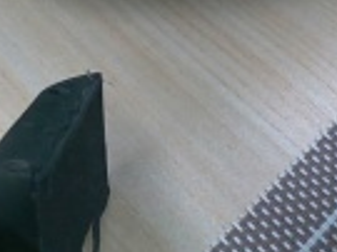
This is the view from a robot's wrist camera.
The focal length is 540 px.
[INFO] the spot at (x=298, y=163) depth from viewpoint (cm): 10.9
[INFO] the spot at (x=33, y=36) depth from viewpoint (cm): 12.7
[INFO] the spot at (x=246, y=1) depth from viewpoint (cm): 12.8
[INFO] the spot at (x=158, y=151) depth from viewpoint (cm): 11.2
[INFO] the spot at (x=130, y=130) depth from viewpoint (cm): 11.5
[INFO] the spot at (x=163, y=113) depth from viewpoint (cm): 11.6
